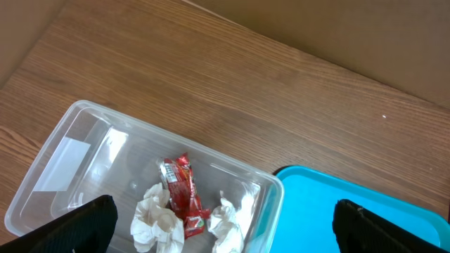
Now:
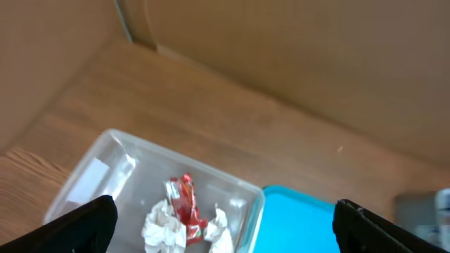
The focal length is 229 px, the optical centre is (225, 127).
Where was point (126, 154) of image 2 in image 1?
[111, 127]
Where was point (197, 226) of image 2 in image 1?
[199, 217]
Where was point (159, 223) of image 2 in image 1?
[151, 217]
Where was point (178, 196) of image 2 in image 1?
[175, 180]
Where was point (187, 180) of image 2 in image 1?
[184, 164]
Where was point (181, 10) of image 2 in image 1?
out of view
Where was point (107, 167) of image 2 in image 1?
[89, 144]
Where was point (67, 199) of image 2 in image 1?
[32, 190]
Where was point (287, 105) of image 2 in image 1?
[316, 58]
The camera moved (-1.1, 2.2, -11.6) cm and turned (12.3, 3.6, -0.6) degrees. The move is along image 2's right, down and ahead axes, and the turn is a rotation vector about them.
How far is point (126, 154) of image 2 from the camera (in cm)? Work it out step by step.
In image 1: (111, 127)
Lens distortion: small
With the camera's turn undone = (111, 127) rotated by (-12.3, -3.6, 0.6) degrees = (89, 176)
Disparity in x = 89 - 126 = -37 px
Pixels from centre = 89 - 225 = -136 px
Depth = (focal length × move right - pixels from centre × move ahead) / disparity = (229 × (-1.1) - (-136) × (-11.6)) / (-37) = (-251.9 - 1577.6) / (-37) = -1829.5 / (-37) = 49.4 cm
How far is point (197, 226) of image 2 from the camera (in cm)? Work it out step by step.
In image 1: (199, 217)
Lens distortion: small
With the camera's turn undone = (199, 217) rotated by (-12.3, -3.6, 0.6) degrees = (179, 281)
Disparity in y = 281 - 226 = 55 px
Pixels from centre = 281 - 127 = 154 px
Depth = (focal length × move down - pixels from centre × move ahead) / disparity = (229 × 2.2 - 154 × (-11.6)) / 55 = (503.8 - (-1786.4)) / 55 = 2290.2 / 55 = 41.6 cm
